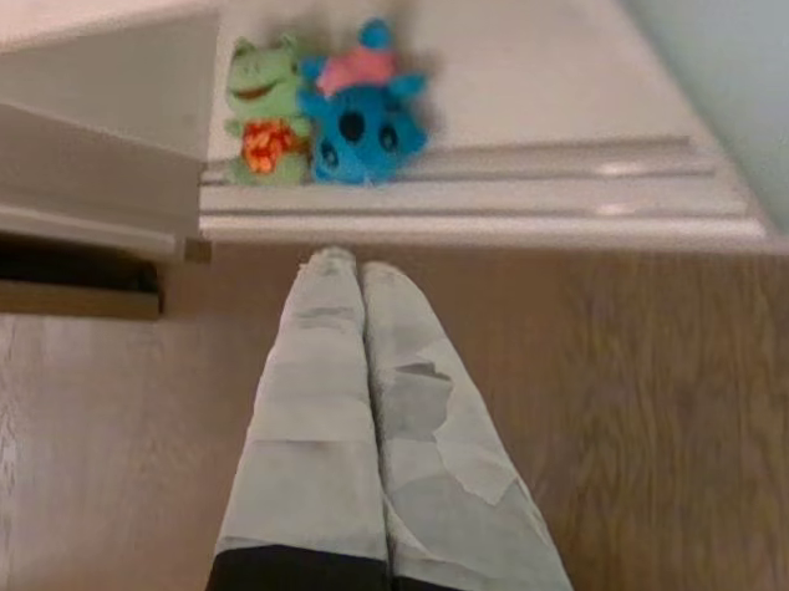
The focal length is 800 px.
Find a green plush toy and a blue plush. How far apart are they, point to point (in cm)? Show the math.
Green plush toy: pixel (268, 121), depth ~ 97.6 cm
Blue plush: pixel (367, 130), depth ~ 87.9 cm
Difference in the image plane ~ 11.7 cm
Depth difference = 97.6 - 87.9 = 9.7 cm
Total distance = sqrt(difference in the image plane**2 + depth difference**2) = sqrt(11.7**2 + 9.7**2) = 15.2 cm
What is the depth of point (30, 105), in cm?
87.9
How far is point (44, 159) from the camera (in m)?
0.918
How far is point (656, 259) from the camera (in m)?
0.859
